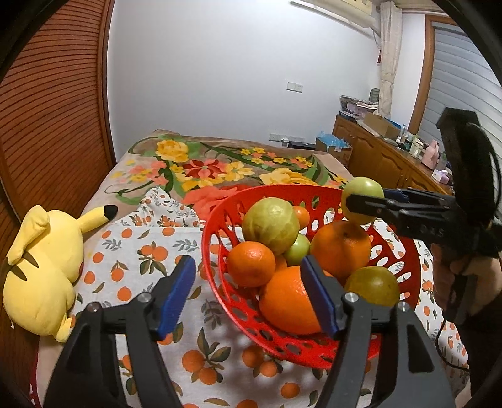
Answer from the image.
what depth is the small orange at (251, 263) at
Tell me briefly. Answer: I'd say 0.163 m.
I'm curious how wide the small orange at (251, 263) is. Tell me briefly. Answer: I'd say 0.044 m.
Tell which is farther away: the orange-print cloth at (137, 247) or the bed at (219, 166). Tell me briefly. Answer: the bed
